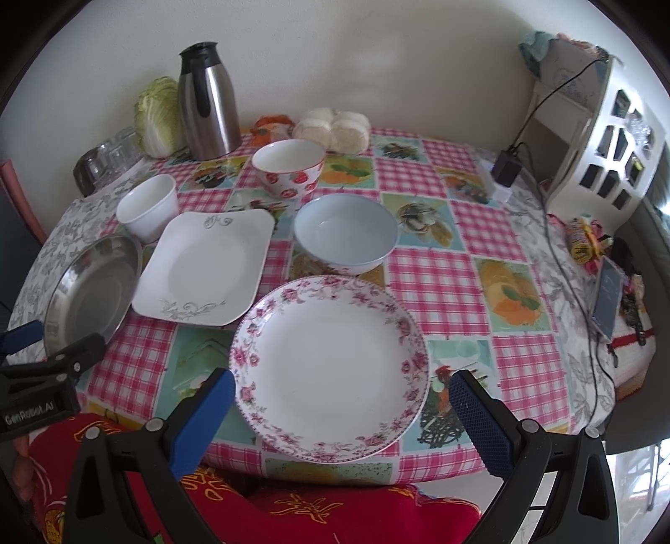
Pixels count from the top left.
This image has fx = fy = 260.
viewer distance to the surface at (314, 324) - 26 centimeters.
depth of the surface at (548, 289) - 31 centimeters.
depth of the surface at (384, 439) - 19 centimeters.
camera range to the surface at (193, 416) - 7 centimeters.
